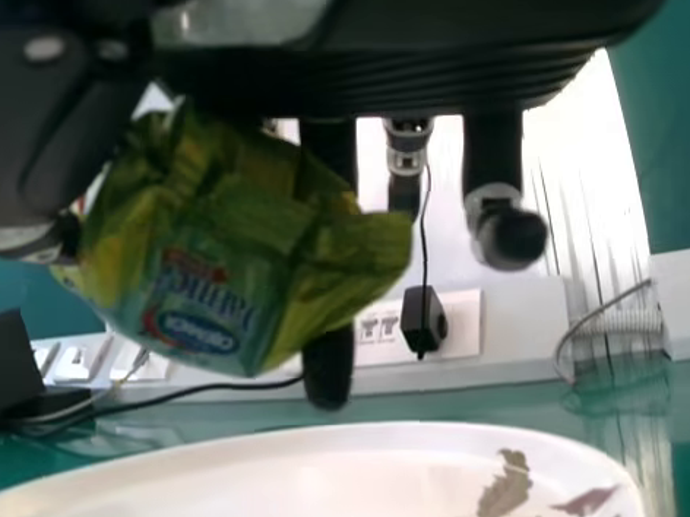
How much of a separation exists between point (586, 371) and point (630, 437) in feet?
0.669

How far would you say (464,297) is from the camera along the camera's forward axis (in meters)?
0.593

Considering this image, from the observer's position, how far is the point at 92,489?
27.6 cm

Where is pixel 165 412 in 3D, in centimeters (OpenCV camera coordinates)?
(-21.4, 18.3, 62.2)

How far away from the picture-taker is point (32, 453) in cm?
45.9

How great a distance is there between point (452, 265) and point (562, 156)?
0.179 m

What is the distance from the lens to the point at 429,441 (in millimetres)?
302

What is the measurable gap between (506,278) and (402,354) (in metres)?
0.149

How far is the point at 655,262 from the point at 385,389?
315 mm

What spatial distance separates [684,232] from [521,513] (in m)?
0.464

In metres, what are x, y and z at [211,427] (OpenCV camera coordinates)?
(-0.134, 0.168, 0.525)

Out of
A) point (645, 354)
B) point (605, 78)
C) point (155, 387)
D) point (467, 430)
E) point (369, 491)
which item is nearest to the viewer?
point (369, 491)

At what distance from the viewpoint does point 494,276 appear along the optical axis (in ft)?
2.017

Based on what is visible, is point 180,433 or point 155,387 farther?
point 155,387

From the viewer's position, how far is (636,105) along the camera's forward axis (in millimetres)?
549

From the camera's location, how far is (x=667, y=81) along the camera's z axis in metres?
0.531

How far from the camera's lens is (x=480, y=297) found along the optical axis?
586 millimetres

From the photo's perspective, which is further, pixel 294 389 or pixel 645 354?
pixel 294 389

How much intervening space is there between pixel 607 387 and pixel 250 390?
0.392 metres

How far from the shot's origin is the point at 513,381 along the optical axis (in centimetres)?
50.7

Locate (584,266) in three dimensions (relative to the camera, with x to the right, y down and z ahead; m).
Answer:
(0.265, 0.009, 0.578)

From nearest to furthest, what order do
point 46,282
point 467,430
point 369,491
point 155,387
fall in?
point 369,491 → point 467,430 → point 155,387 → point 46,282
